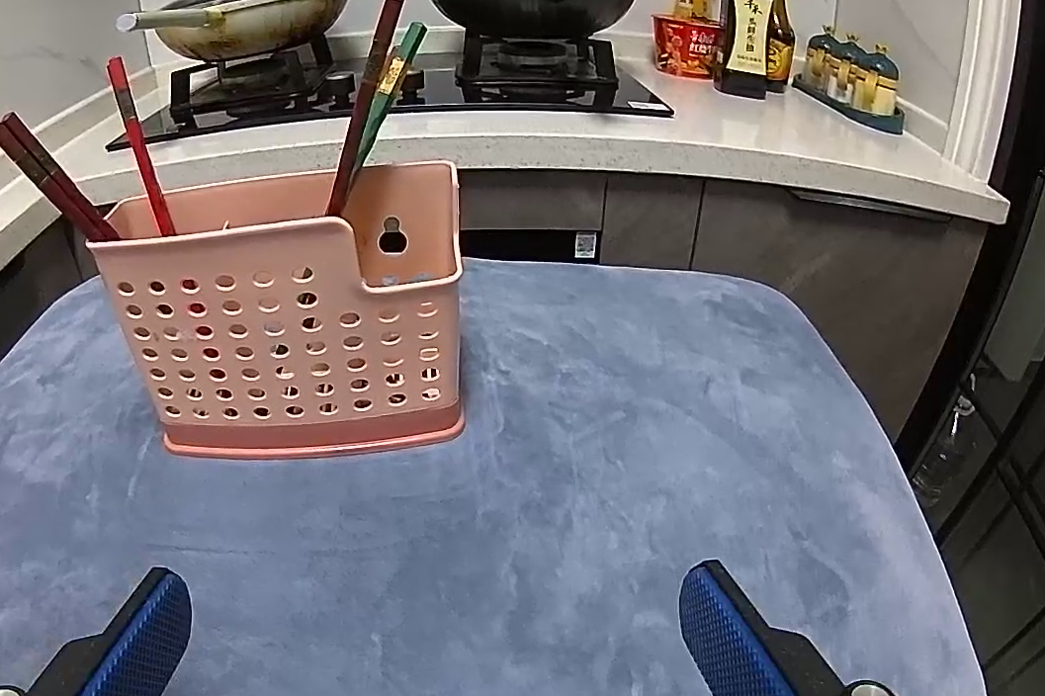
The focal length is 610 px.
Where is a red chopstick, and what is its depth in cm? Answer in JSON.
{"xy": [117, 63], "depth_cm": 25.4}
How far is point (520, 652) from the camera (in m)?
0.254
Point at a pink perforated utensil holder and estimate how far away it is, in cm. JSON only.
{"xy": [282, 331], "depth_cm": 29.3}
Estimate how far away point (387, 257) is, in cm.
33.6
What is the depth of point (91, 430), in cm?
36.8
